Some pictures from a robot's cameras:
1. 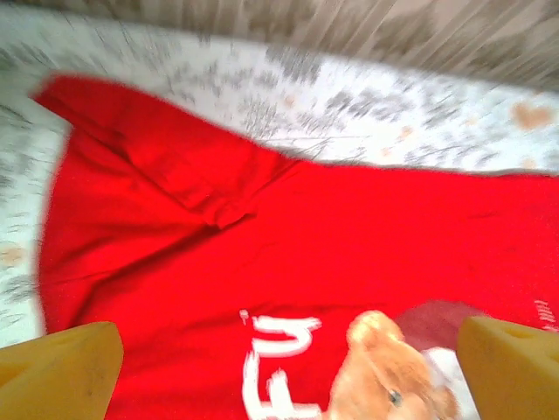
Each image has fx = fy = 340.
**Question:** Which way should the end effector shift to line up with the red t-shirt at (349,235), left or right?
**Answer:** right

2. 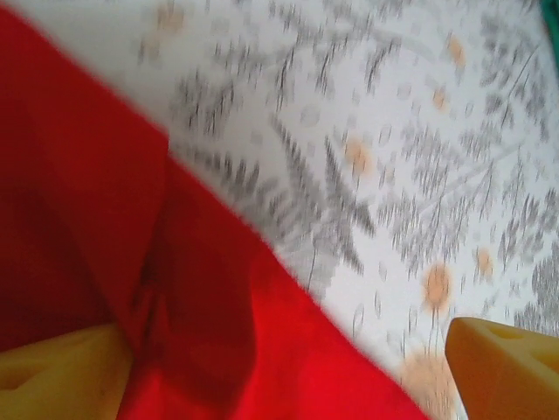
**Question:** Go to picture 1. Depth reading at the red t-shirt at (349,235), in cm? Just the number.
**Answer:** 29.7

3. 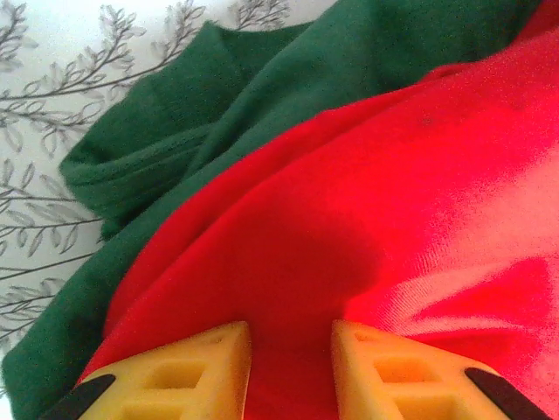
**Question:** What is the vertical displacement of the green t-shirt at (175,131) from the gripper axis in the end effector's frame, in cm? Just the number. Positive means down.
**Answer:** -4.9

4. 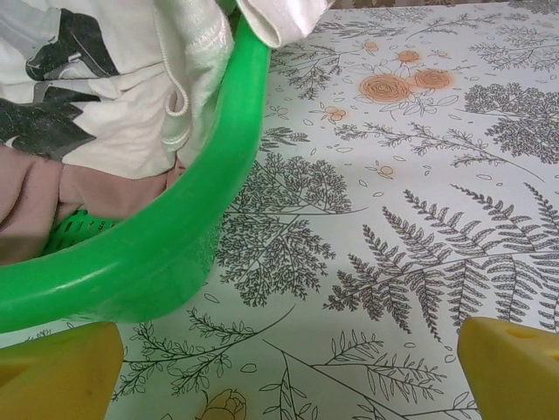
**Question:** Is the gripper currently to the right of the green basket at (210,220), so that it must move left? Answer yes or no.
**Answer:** Yes

